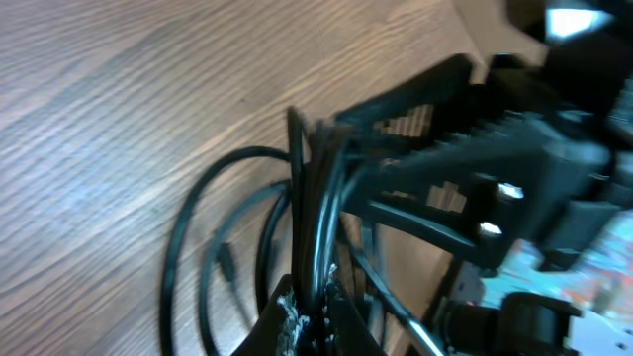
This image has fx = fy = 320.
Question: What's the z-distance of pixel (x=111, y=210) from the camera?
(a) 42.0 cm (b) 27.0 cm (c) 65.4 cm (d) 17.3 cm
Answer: (b)

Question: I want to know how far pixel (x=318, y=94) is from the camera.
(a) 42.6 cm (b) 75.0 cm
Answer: (a)

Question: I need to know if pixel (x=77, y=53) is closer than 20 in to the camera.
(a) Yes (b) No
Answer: (a)

